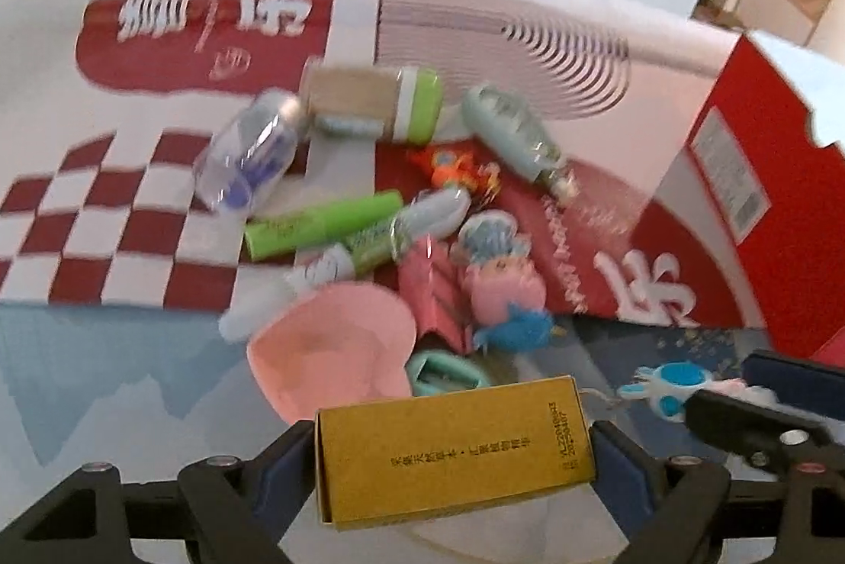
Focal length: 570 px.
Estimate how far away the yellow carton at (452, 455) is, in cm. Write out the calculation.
Physical span ≈ 2.9 cm
Edge pixels: (444, 394), (460, 512)
Span in the image = √((460 − 444)² + (512 − 394)²) = 119 px
Distance from the camera = focal length × physical span ÷ span in the image = 570 × 2.9 ÷ 119 = 13.9 cm
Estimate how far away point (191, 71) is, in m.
0.350
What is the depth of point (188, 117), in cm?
32.0
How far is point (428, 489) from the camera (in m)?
0.128
